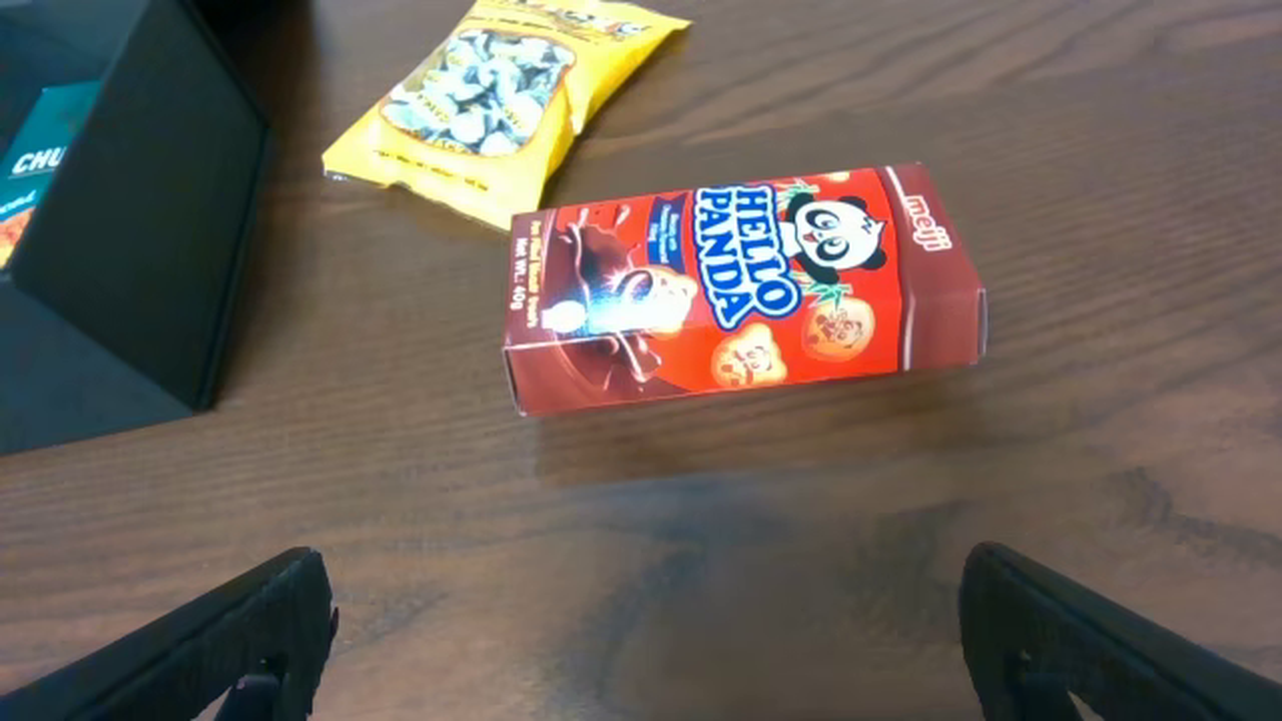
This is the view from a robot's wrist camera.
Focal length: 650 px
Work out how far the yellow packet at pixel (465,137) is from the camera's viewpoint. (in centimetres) Its depth is about 27.9 cm.
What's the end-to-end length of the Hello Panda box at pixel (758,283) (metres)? 0.138 m or so.
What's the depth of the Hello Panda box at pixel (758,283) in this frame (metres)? 0.192 m from the camera.
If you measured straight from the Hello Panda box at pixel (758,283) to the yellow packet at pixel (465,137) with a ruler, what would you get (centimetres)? roughly 15.8 cm
